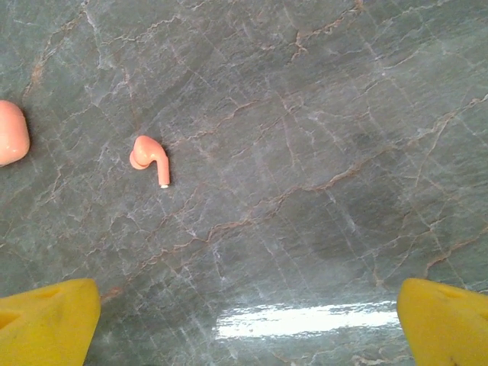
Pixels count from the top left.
Horizontal direction for moving the coral-red case near [11, 133] to the coral-red earbud? (left/right) Answer: Right.
To widen the gap from the coral-red case near [11, 133], which vertical direction should the gripper move in the picture? Answer: Down.
